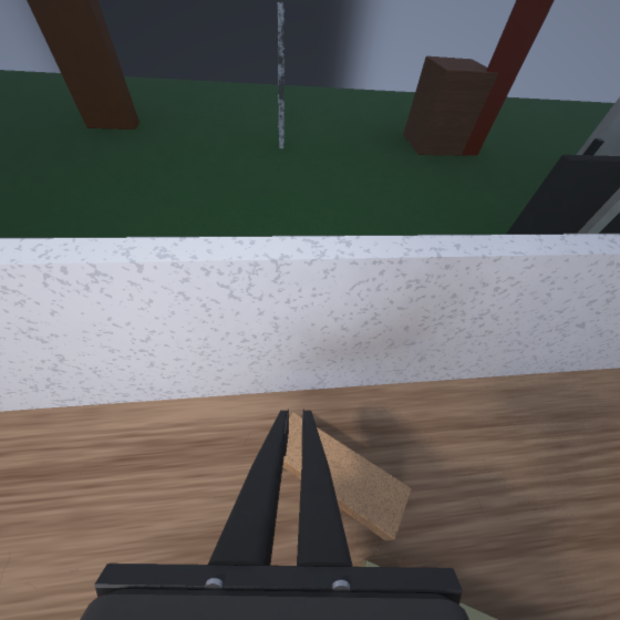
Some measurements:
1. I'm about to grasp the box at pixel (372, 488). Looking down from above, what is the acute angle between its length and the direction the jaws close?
31°
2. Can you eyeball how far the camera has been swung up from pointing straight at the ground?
39°
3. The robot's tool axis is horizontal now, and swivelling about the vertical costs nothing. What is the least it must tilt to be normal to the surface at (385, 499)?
90°
